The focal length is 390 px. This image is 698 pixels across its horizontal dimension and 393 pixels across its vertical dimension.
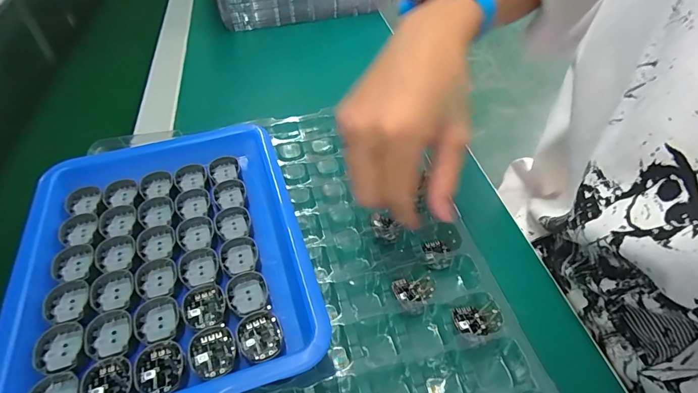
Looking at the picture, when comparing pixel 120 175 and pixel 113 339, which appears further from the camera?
pixel 120 175

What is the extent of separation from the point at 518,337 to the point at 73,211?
0.326 m

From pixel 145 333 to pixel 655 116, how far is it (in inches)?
11.76

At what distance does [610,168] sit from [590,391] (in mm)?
159

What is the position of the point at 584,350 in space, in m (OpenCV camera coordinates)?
(0.170, 0.111, 0.280)

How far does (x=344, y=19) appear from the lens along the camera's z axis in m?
0.621

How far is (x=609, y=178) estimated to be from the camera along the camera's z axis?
0.715ft

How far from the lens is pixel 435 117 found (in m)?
0.216

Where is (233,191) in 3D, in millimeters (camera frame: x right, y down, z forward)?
(-91, -4, 305)

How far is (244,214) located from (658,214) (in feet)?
0.823

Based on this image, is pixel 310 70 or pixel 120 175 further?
pixel 310 70

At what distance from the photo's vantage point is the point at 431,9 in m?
0.257

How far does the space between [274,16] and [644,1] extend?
48.9cm

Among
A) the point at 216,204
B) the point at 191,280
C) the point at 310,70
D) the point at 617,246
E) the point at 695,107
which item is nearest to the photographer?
the point at 695,107

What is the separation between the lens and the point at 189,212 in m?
0.291

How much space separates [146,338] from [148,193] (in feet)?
0.403

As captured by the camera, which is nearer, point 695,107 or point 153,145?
point 695,107

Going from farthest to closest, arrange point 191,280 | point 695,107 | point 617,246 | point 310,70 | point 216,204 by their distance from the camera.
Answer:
point 310,70 → point 216,204 → point 191,280 → point 617,246 → point 695,107

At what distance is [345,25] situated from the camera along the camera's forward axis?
0.623m

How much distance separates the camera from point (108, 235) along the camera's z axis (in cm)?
27.7

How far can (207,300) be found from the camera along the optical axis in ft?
0.788

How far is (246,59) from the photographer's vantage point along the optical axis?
1.883ft

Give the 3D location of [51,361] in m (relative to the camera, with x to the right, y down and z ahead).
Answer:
(-0.166, 0.092, 0.216)
